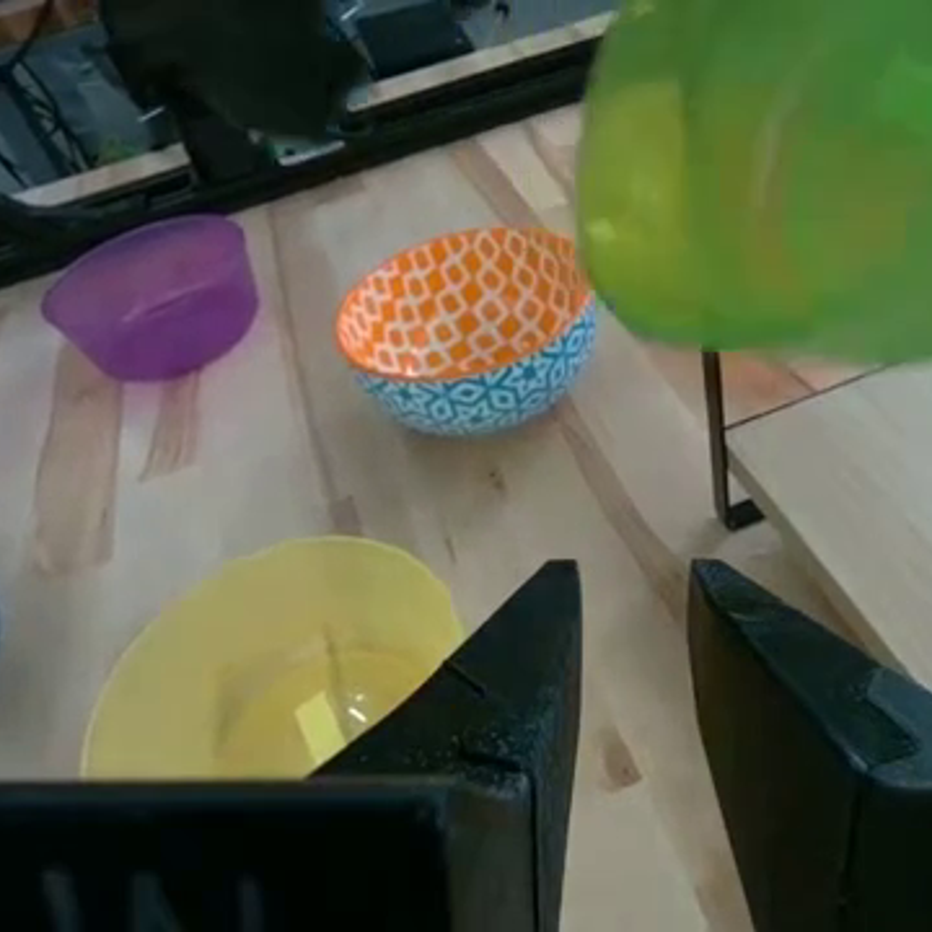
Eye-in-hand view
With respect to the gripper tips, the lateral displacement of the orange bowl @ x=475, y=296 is 5.8 cm left.
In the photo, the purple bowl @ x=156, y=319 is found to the left of the gripper.
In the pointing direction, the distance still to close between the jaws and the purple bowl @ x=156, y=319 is 36.3 cm.
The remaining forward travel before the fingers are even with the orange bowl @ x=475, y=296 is 34.1 cm.
